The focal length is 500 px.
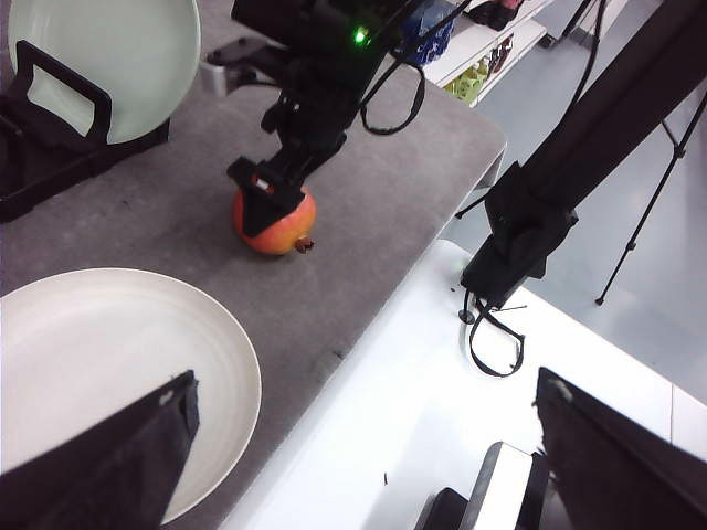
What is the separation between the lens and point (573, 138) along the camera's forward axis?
0.417 meters

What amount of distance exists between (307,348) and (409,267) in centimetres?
17.5

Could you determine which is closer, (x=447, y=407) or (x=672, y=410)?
(x=447, y=407)

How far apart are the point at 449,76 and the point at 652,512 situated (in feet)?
6.381

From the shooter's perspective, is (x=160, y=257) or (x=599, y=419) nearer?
(x=599, y=419)

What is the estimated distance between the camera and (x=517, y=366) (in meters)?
0.531

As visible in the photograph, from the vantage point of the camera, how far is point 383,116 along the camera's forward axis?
2.584 feet

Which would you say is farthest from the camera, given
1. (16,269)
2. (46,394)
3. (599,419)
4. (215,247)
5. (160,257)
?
(215,247)

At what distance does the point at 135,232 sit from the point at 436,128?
0.525m

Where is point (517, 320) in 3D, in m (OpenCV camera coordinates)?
(0.174, 0.066, 0.583)

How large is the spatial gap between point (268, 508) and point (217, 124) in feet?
1.466

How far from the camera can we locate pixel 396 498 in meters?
0.394

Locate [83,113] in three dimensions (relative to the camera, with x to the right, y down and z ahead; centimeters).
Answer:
(-27.6, -14.7, 49.0)

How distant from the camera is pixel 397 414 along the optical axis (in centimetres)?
44.3

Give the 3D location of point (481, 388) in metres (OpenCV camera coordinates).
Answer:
(0.113, 0.123, 0.500)

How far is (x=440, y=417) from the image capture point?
1.505 feet

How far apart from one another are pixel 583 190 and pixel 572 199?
0.012 m

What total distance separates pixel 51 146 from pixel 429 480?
0.459 meters

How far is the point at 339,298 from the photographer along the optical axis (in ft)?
1.661

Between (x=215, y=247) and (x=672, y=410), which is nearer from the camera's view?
(x=215, y=247)

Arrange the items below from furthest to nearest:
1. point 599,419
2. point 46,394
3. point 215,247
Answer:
point 215,247, point 46,394, point 599,419

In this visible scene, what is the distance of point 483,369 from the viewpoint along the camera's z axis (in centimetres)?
51.2

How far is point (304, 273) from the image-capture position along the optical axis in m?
0.512
